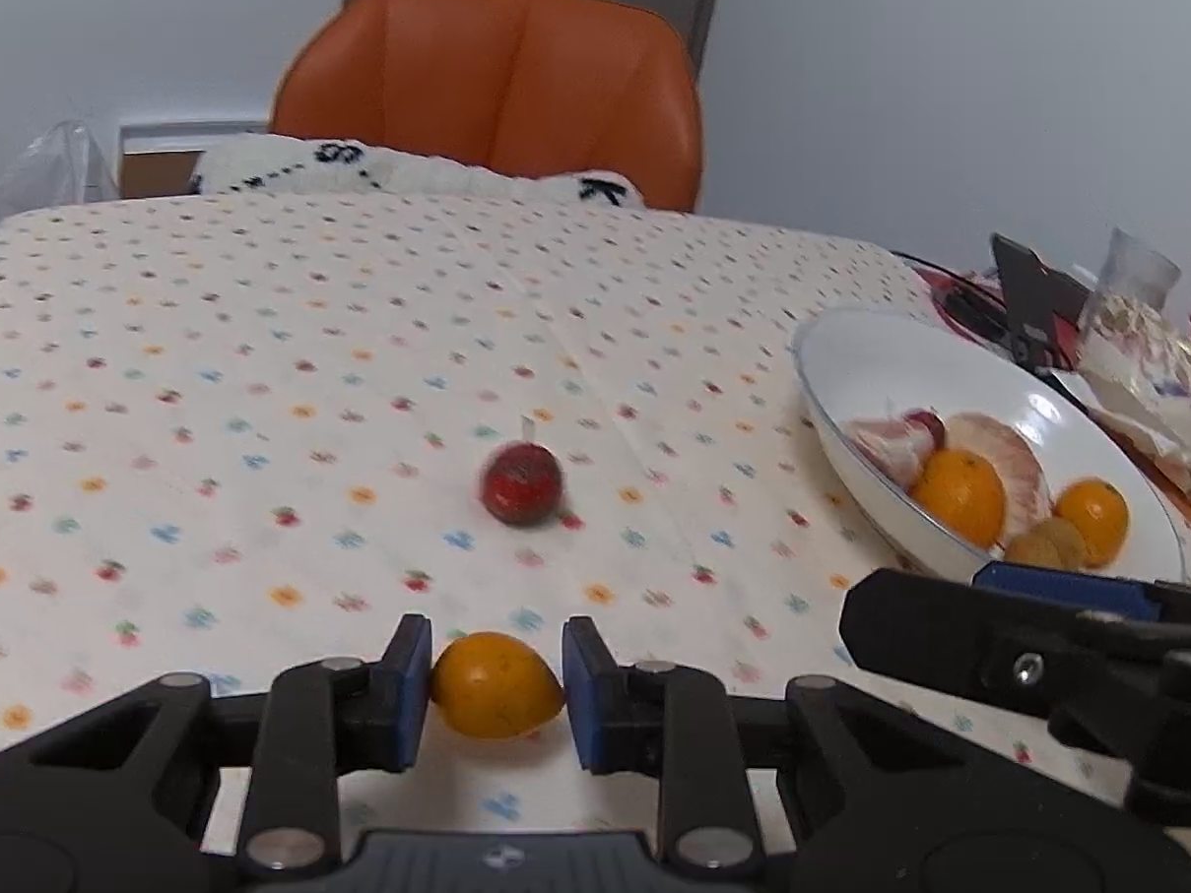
Carrying the small orange citrus fruit seen at (x=959, y=488) to the red fruit seen at (x=521, y=483) means a horizontal move to the left in the frame.
The horizontal direction the plate seen at (x=866, y=364) must move in the image to reach the red fruit seen at (x=521, y=483) is left.
